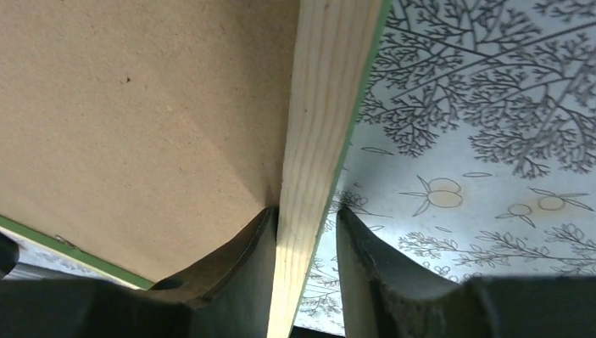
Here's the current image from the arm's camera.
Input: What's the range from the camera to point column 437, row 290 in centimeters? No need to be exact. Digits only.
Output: 6
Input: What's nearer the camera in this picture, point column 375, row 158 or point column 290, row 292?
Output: point column 375, row 158
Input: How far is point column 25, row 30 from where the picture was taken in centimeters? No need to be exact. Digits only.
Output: 13
